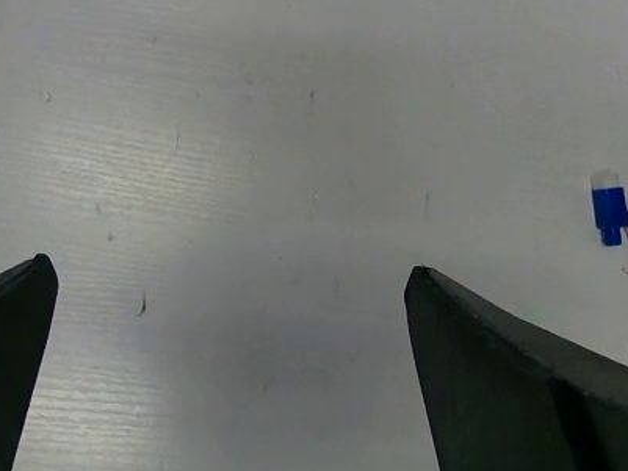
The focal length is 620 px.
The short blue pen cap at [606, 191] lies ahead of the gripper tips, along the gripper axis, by 153 mm.
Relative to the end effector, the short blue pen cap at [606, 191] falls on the right.
